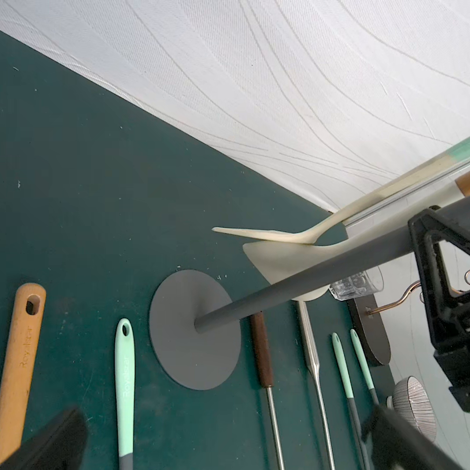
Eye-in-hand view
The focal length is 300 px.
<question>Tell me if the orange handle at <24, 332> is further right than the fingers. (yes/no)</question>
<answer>No.</answer>
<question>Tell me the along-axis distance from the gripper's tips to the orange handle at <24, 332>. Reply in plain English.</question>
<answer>Along where the gripper points, the separation between its tips and the orange handle at <24, 332> is 12.3 cm.</answer>
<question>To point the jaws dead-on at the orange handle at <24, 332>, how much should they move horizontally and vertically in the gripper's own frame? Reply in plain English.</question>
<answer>Aligning the claw with the orange handle at <24, 332> in the gripper's own frame takes 16.1 cm left and 7.0 cm down.</answer>
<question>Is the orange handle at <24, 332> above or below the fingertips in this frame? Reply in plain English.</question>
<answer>The orange handle at <24, 332> appears above the fingertips in the frame.</answer>
